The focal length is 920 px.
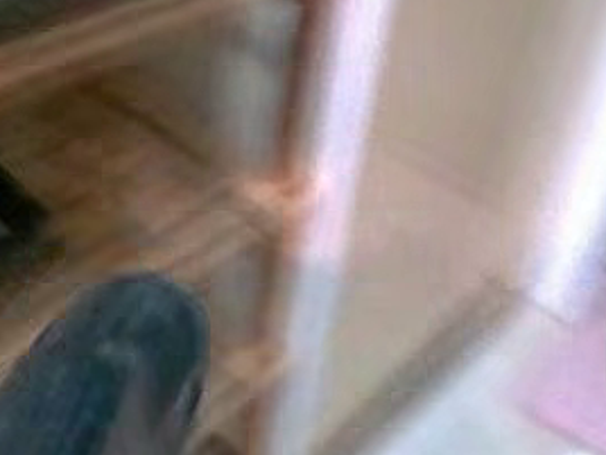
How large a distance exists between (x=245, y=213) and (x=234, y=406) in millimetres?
164

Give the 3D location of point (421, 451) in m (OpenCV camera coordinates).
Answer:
(0.137, 0.259, 1.028)

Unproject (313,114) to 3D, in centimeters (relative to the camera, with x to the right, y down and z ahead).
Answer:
(0.8, -7.9, 64.0)

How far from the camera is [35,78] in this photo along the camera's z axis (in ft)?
1.346

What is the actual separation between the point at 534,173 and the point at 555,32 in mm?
168

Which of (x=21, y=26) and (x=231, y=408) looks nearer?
(x=21, y=26)

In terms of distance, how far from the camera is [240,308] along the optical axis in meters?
0.709

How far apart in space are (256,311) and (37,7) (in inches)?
14.10

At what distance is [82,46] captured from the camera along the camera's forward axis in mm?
423

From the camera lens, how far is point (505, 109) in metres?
0.807

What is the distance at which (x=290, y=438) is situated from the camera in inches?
32.08

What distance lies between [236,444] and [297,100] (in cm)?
33.5

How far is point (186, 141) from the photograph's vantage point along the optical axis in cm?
70.6

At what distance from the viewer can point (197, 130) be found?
70.0 centimetres

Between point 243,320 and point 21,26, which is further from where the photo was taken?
point 243,320

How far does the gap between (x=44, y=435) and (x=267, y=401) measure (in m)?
0.731

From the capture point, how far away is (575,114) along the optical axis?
3.094ft

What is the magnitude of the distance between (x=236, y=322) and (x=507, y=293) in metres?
0.501

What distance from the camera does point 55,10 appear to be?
41.6 centimetres

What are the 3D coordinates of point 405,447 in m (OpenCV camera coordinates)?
(0.120, 0.255, 1.034)

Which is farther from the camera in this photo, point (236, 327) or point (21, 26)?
point (236, 327)
